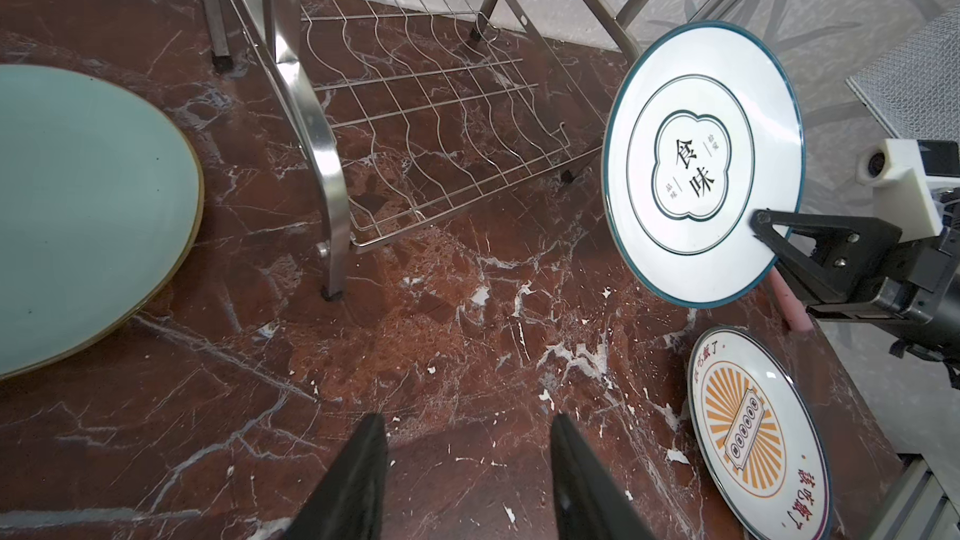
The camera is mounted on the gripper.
Is the white dark-outlined plate at pixel [704, 143] positioned to the left of the end effector? (Y/N) N
To get the celadon plate at pixel [83, 172] over to the white dark-outlined plate at pixel [704, 143], would it have to go right or left in the image? right
Should the gripper move down or up in the image to line up with the white dark-outlined plate at pixel [704, 143]? up
Should the gripper be moved down or up in the picture so that it moves toward the celadon plate at pixel [83, 172]? up
